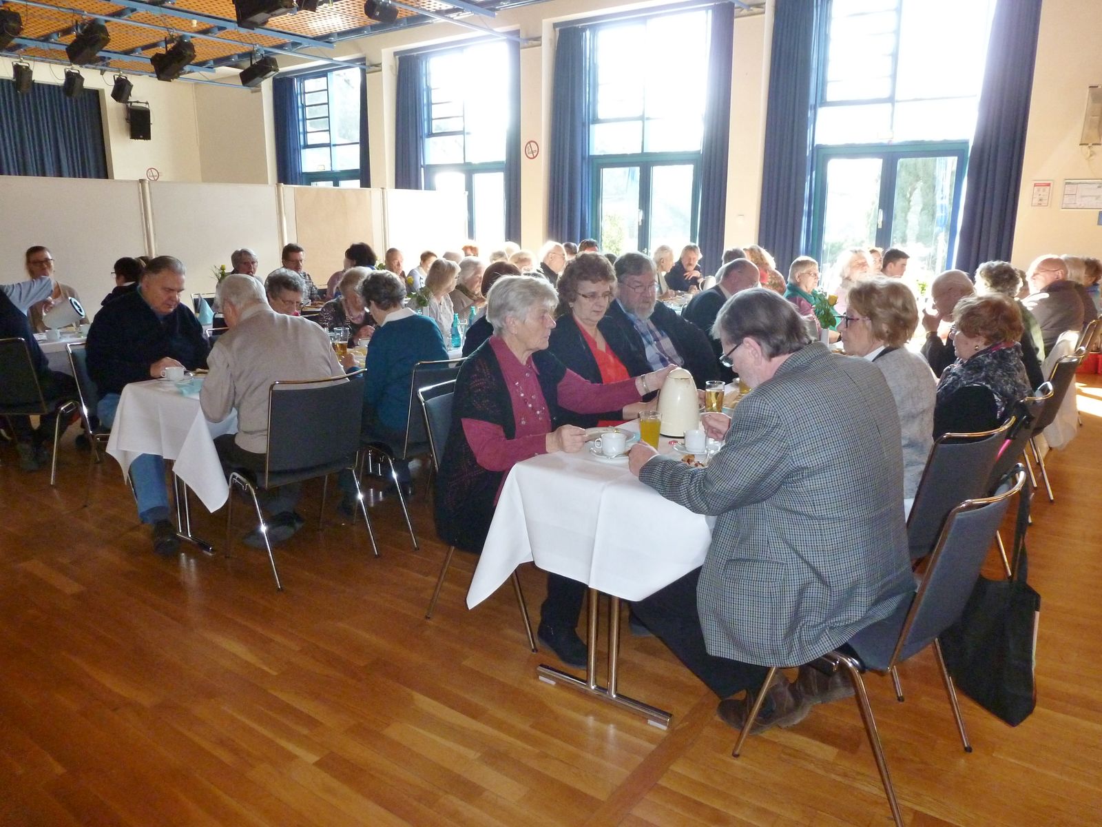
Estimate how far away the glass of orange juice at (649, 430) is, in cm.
249.0
